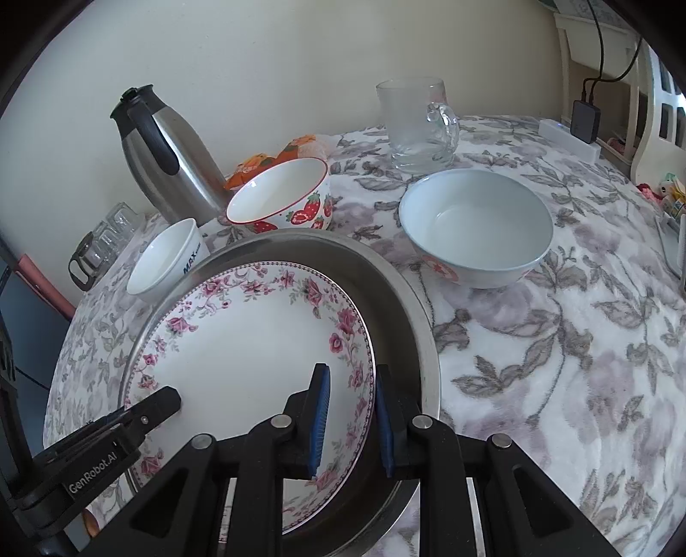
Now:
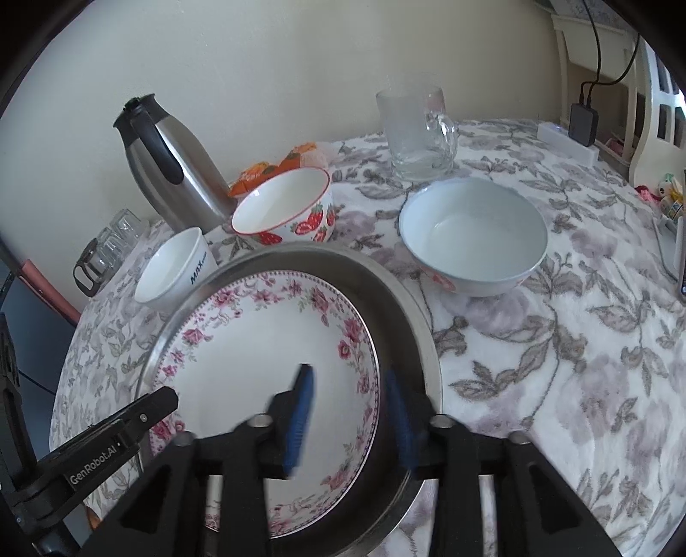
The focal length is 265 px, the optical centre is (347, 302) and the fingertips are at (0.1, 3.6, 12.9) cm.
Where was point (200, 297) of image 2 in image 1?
[188, 286]
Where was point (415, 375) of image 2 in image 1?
[411, 371]
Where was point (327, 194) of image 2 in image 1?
[325, 184]
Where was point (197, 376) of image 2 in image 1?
[180, 367]
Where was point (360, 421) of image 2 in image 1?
[351, 416]
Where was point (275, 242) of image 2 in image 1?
[270, 231]
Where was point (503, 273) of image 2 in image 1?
[508, 262]
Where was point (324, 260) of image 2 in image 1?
[319, 250]
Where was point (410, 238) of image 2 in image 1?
[410, 227]
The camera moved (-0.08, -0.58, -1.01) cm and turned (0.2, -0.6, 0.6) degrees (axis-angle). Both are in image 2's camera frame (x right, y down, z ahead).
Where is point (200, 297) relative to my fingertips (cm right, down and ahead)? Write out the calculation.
In image 1: (188, 286)
Lens distortion: too large to triangulate
Depth ≈ 20.9 cm
Right of the camera ≈ -13.2 cm
Down from the camera ≈ -0.4 cm
From the fingertips = (right, down, depth) − fingertips = (-13.2, -0.4, 20.9) − (0.1, 3.6, 12.9) = (-13.3, -4.0, 8.0) cm
Between the fingers? no
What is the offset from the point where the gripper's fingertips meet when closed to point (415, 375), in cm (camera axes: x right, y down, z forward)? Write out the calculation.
In image 1: (411, 371)
Lens distortion: small
With the camera's turn undone = (411, 371) rotated by (-0.2, 0.6, -0.6) degrees = (415, 371)
Disparity in y = 371 − 375 = -4 px, too small to triangulate
Depth ≈ 11.7 cm
Right of the camera ≈ 3.2 cm
Down from the camera ≈ 3.4 cm
From the fingertips = (right, down, depth) − fingertips = (3.2, 3.4, 11.7) − (0.1, 3.6, 12.9) = (3.1, -0.2, -1.2) cm
Between the fingers? maybe
